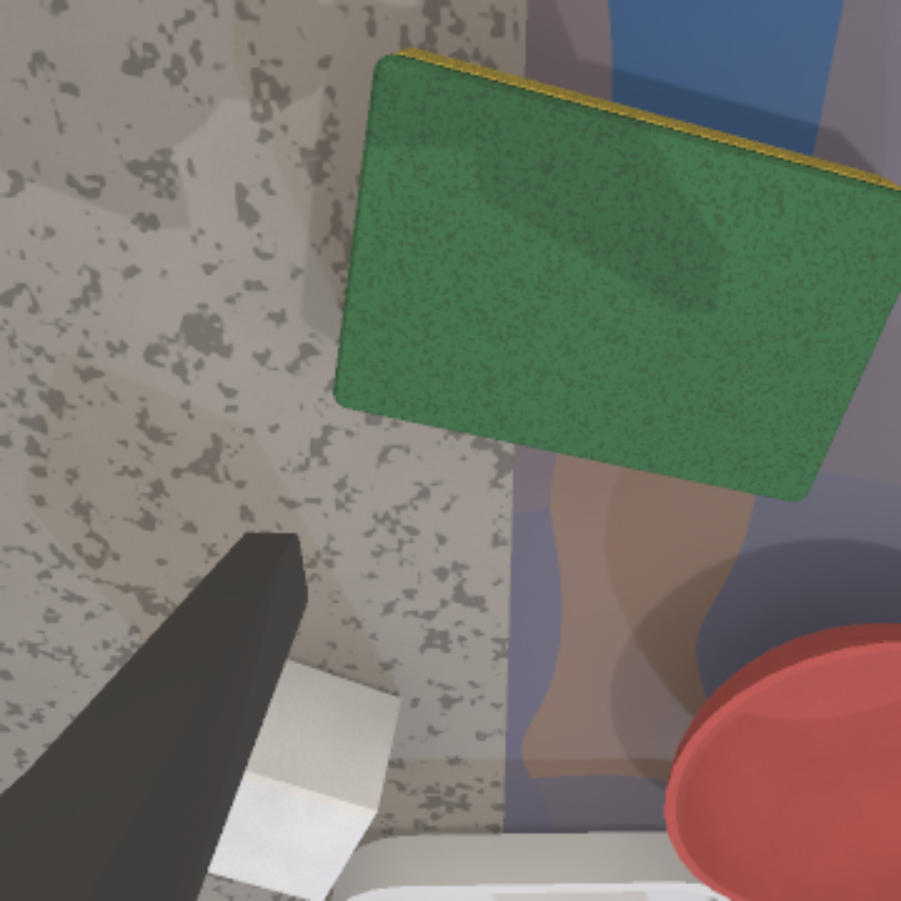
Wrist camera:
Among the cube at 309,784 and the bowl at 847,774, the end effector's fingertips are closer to the cube.
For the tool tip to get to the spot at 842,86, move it 5.0 centimeters to the right, 5.4 centimeters up and 9.1 centimeters forward.
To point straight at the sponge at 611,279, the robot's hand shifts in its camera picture up.
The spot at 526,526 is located 10.6 centimeters from the end effector's fingertips.
